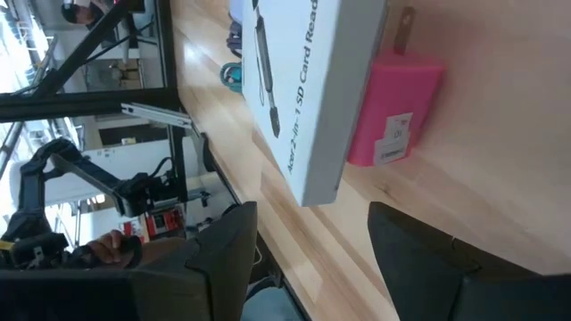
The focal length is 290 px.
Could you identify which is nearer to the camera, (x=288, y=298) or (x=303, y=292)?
(x=303, y=292)

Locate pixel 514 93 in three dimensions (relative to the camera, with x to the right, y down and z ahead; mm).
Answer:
(67, -21, 85)

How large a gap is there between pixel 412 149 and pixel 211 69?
30.0cm

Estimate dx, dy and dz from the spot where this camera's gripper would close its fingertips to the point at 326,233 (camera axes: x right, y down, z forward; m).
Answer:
(0.016, 0.028, 0.081)

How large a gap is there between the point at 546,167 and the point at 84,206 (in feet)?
15.368

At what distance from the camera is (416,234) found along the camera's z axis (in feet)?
0.252

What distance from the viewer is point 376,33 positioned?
7.8 centimetres

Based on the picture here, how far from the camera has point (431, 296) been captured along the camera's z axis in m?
0.069

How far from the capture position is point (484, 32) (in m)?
0.089

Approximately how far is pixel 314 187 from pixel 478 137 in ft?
0.190

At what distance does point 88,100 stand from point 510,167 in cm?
61.7

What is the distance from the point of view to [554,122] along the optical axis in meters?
0.078

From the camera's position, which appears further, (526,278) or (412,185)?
(412,185)

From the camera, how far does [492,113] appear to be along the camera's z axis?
0.299 ft

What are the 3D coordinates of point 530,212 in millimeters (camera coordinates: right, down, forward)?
(74, 15, 87)

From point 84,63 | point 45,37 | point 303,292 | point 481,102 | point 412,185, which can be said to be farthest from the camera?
point 45,37

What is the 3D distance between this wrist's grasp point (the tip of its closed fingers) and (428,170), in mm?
49

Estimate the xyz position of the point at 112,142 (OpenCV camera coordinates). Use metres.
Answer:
(-2.545, -0.303, 4.229)

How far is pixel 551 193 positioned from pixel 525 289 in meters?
0.053

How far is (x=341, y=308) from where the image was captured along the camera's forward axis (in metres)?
0.191

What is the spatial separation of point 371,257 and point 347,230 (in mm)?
21

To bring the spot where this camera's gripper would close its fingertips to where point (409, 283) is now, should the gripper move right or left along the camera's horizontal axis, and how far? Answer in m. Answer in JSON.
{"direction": "right", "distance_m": 0.023}

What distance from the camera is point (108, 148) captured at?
155.69 inches

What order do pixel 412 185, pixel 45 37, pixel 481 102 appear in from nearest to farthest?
pixel 481 102, pixel 412 185, pixel 45 37

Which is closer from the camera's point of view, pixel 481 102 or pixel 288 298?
pixel 481 102

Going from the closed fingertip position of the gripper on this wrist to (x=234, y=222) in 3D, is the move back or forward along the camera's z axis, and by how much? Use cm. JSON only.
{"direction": "back", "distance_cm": 2.4}

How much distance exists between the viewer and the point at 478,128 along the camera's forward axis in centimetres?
9.6
